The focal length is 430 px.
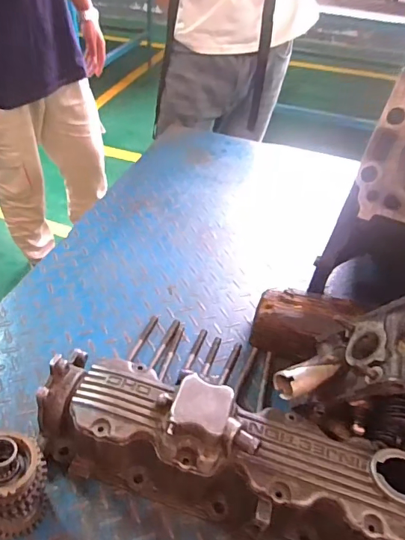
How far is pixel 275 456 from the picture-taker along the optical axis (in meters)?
0.407

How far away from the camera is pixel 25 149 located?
1335 mm

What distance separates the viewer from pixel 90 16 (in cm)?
141.6

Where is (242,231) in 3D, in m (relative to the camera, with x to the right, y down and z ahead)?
(0.074, -0.069, 0.875)

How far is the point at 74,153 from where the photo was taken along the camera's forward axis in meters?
1.488

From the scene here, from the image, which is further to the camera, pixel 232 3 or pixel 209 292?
pixel 232 3

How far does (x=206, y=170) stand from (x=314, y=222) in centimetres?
28.7

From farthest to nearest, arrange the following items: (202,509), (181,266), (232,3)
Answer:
(232,3)
(181,266)
(202,509)

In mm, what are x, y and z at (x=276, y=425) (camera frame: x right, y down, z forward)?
(76, 163, 436)

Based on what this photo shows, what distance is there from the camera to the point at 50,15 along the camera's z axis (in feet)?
3.974

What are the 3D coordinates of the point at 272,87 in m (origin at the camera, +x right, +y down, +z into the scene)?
(0.184, -0.494, 1.302)

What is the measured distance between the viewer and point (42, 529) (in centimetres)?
39.4

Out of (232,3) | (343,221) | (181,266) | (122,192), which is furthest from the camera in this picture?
(232,3)

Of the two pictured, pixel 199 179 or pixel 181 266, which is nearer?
pixel 181 266

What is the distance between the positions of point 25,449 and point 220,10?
1.130 metres

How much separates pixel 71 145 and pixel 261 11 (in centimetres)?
68.6

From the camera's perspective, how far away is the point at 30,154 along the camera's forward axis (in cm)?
135.7

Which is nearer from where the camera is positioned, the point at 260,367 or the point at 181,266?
the point at 260,367

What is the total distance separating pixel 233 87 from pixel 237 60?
0.219 ft

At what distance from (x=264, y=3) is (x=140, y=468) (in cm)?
111.9

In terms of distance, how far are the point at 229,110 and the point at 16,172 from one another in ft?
2.232

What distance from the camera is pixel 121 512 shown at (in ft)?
1.407

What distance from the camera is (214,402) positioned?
0.413 m
